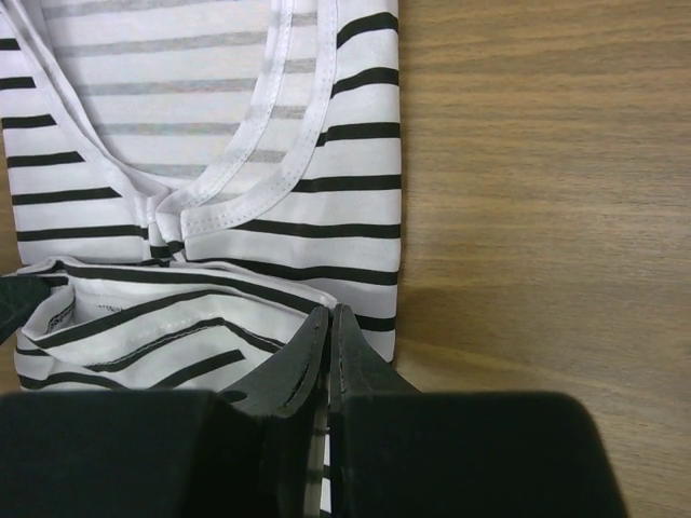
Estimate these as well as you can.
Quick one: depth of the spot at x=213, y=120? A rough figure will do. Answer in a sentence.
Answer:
The spot at x=213, y=120 lies at roughly 18 cm from the camera.
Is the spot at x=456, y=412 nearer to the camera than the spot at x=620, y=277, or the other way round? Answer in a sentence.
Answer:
Between the spot at x=620, y=277 and the spot at x=456, y=412, the one closer to the camera is the spot at x=456, y=412.
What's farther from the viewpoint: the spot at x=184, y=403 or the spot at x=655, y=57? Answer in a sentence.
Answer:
Of the two, the spot at x=184, y=403 and the spot at x=655, y=57, the farther is the spot at x=655, y=57.
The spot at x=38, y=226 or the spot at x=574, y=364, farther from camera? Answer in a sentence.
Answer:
For the spot at x=38, y=226 versus the spot at x=574, y=364, the deeper object is the spot at x=38, y=226.
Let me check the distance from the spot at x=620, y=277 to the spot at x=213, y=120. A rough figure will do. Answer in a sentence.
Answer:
The segment joining the spot at x=620, y=277 and the spot at x=213, y=120 has a length of 17 cm.
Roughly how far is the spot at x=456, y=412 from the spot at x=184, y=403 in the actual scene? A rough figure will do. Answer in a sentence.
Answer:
From the spot at x=456, y=412 to the spot at x=184, y=403 it is 2 cm.
